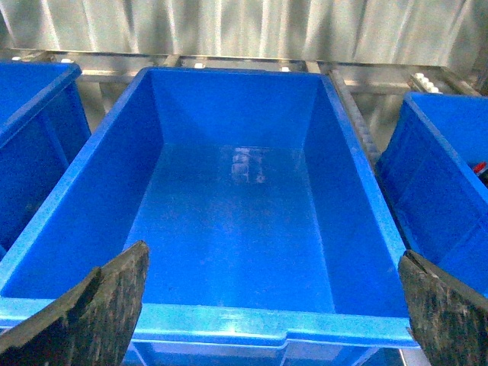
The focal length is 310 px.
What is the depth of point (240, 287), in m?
0.438
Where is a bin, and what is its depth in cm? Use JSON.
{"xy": [238, 171], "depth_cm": 64.3}
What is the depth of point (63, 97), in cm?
54.8
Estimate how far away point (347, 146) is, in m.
0.422
